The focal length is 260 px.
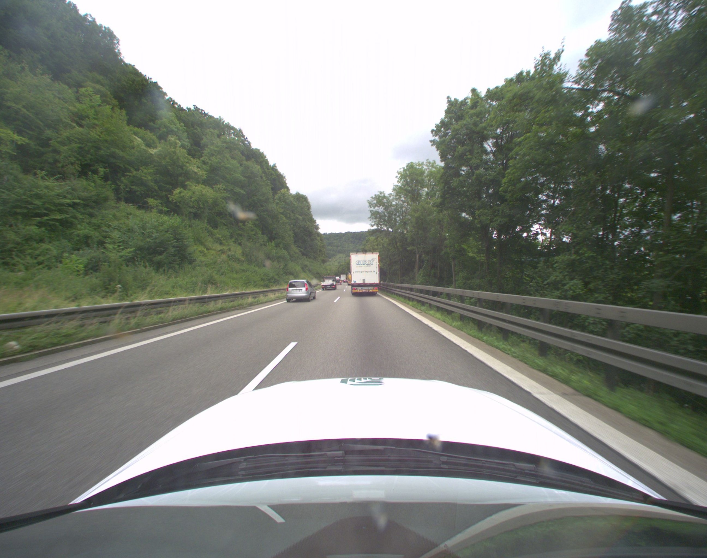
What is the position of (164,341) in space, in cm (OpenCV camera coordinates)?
(-491, 160, 671)

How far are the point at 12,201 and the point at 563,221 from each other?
35.7 metres

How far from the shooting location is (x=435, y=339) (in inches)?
255

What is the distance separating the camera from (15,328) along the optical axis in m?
5.59

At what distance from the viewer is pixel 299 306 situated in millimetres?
14998

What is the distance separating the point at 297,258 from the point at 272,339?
231 ft

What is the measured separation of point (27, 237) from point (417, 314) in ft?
85.3

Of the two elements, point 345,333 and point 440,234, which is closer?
point 345,333

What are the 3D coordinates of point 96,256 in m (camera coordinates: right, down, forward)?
(-20.45, -1.58, 20.64)

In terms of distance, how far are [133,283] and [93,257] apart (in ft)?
35.2

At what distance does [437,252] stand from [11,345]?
2731cm

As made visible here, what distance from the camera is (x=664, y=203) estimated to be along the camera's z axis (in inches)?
308

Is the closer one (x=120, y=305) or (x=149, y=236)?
(x=120, y=305)

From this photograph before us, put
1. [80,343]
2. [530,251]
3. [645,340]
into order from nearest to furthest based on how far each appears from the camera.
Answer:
[80,343], [645,340], [530,251]

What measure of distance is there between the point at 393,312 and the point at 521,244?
37.9ft

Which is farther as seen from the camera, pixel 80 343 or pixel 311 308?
pixel 311 308

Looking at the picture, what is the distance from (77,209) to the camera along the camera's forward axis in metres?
23.5

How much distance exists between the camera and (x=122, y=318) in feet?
25.5

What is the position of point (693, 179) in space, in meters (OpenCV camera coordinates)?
(9.02, -2.60, 7.13)

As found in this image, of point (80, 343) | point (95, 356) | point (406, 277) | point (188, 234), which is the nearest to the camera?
point (95, 356)

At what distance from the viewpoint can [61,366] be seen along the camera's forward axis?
15.8 ft

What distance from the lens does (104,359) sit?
17.0 feet

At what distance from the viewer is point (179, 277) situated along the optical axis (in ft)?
69.6
